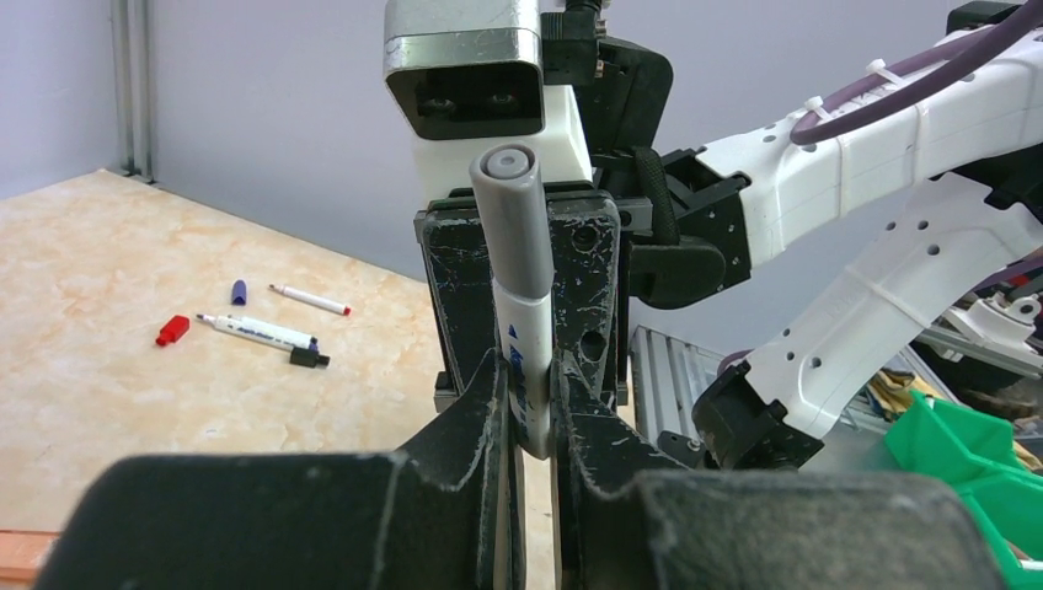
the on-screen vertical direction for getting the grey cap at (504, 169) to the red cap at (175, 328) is down
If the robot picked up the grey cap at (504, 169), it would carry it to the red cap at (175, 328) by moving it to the left in the frame.
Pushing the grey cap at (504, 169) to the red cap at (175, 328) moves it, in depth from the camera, farther
